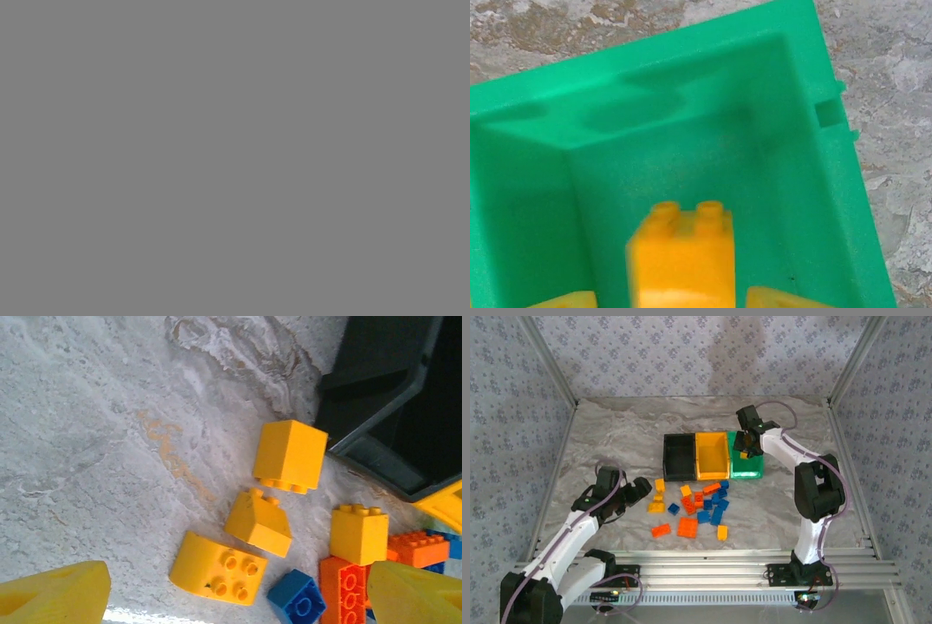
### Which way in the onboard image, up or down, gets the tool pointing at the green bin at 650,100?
up

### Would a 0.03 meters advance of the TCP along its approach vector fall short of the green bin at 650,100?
yes

